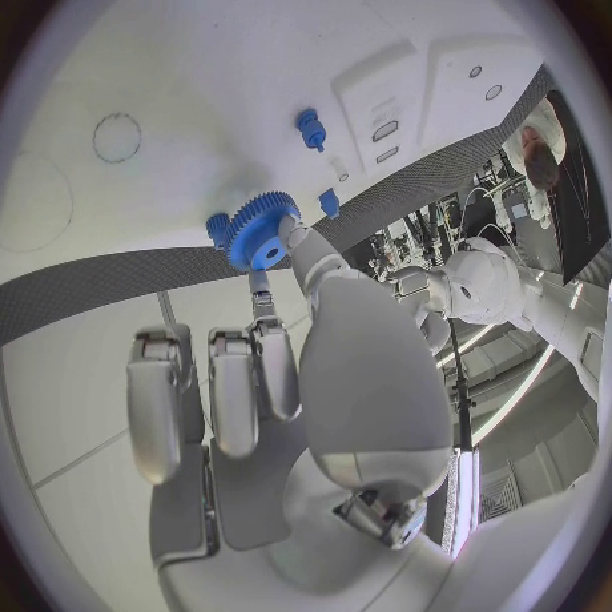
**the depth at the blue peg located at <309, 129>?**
Close to 8.8 cm.

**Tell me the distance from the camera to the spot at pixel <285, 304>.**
Its depth is about 119.7 cm.

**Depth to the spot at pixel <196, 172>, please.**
Looks like 8.7 cm.

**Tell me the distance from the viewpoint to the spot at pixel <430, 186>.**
Around 31.9 cm.

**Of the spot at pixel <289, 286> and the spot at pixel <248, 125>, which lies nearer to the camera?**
Should be the spot at pixel <248, 125>.

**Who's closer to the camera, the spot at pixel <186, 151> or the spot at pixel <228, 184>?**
The spot at pixel <186, 151> is nearer the lens.

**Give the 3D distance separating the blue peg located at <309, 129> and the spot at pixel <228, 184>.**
I'd say 6.5 cm.

